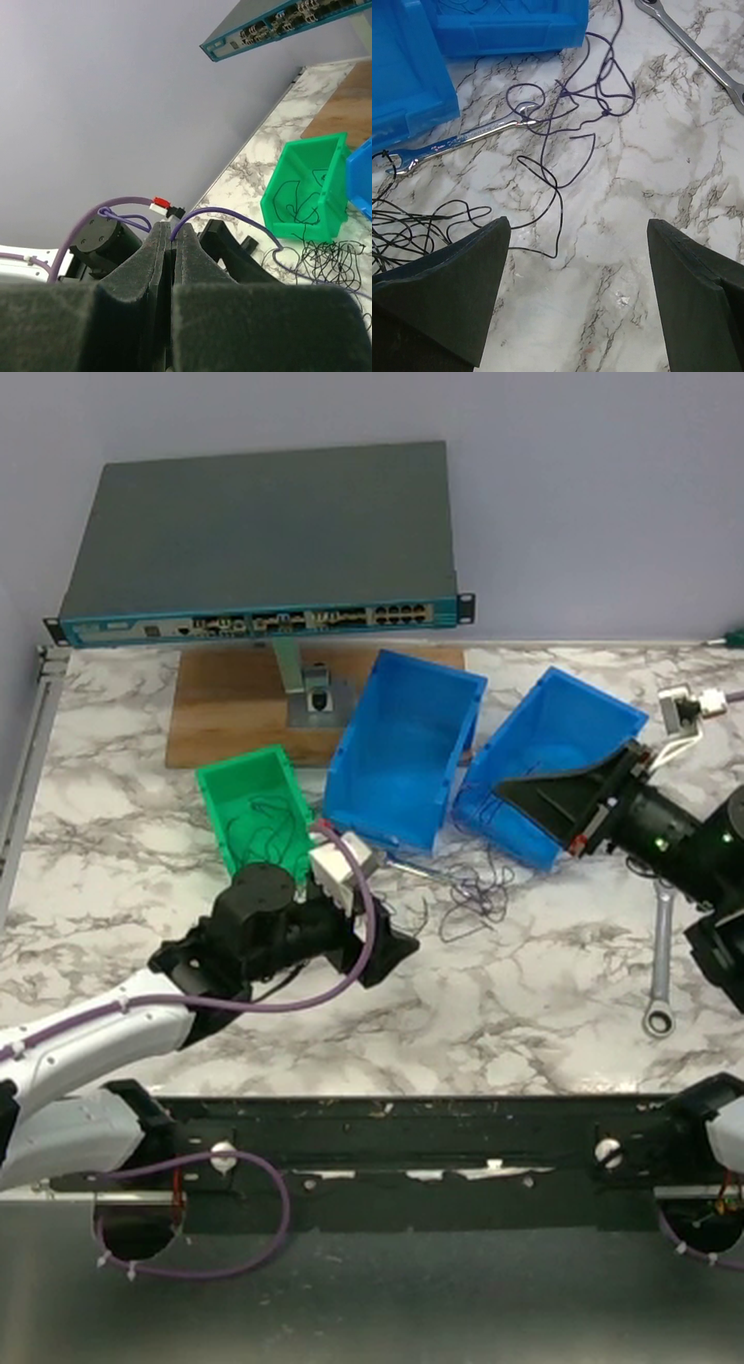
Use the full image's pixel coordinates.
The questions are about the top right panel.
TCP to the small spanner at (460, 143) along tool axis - 0.13 m.
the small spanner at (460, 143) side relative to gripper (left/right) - Left.
